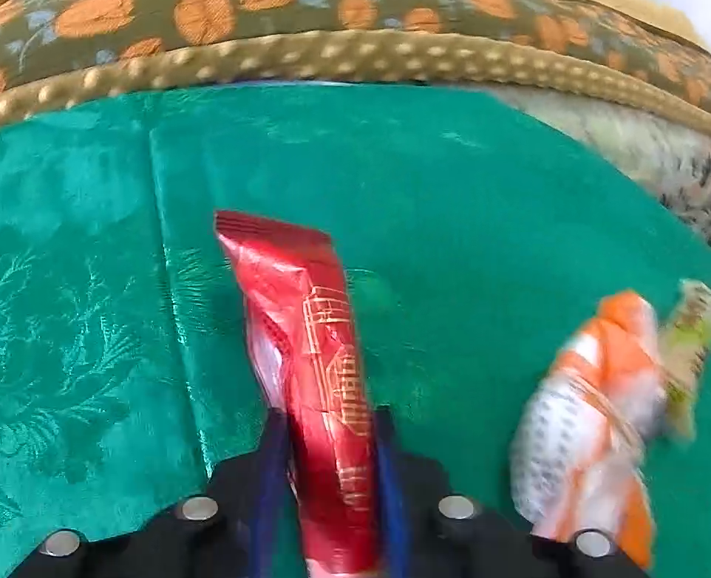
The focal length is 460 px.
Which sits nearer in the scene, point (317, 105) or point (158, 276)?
point (158, 276)

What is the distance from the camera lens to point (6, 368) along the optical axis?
0.116m

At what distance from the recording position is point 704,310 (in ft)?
0.545

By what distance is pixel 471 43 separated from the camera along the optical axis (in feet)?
1.005

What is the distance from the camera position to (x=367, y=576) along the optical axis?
88 mm

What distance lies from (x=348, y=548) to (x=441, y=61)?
0.323m

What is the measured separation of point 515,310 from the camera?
172 millimetres

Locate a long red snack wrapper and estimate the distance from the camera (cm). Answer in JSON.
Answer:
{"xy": [313, 368], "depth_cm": 10.5}

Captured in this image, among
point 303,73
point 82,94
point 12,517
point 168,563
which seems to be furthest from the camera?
point 303,73

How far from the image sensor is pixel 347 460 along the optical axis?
9.7cm

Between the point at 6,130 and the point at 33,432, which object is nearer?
the point at 33,432

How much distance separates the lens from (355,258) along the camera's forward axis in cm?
17.1

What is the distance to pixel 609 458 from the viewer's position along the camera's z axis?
0.347 ft

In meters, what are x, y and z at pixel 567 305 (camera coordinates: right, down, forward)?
(0.091, 0.006, 0.180)

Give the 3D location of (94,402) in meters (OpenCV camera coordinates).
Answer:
(-0.078, 0.034, 0.118)

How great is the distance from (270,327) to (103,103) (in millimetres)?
174

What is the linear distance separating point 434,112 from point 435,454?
20.2cm

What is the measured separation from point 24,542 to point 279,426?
85mm
